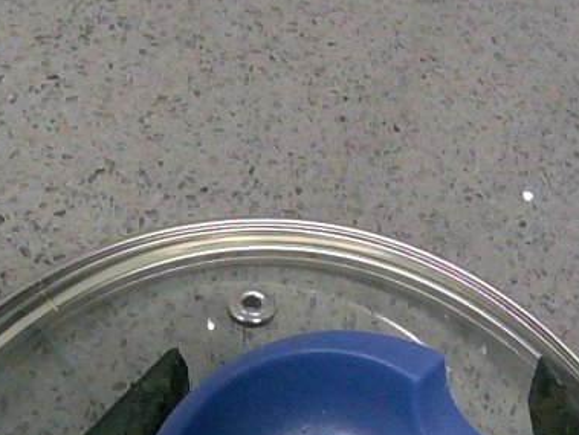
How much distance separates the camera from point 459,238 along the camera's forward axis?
0.575 ft

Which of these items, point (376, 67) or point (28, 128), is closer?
point (28, 128)

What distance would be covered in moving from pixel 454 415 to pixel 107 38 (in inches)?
6.05

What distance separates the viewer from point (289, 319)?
0.14 m

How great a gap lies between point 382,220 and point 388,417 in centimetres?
9.8

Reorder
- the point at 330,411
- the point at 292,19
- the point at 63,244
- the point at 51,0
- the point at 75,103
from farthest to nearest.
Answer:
1. the point at 292,19
2. the point at 51,0
3. the point at 75,103
4. the point at 63,244
5. the point at 330,411

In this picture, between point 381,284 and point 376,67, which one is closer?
point 381,284

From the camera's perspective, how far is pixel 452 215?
0.590 ft

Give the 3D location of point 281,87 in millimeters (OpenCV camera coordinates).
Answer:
(-2, -40, 192)

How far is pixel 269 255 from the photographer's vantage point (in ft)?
0.48

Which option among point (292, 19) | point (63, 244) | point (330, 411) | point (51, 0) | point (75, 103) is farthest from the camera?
point (292, 19)

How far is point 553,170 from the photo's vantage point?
203mm

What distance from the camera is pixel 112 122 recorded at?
0.17m

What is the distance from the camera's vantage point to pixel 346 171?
179mm

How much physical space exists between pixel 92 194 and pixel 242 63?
68 millimetres

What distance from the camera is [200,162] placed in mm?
168

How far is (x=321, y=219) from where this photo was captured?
0.545 feet

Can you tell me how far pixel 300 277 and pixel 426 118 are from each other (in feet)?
0.27

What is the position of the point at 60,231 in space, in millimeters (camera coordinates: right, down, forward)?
(-54, 3, 145)

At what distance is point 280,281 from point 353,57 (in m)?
0.10

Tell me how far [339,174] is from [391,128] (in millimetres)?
28

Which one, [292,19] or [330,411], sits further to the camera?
[292,19]

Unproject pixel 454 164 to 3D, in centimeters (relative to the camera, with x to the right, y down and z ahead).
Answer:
(5.2, -1.7, 19.2)
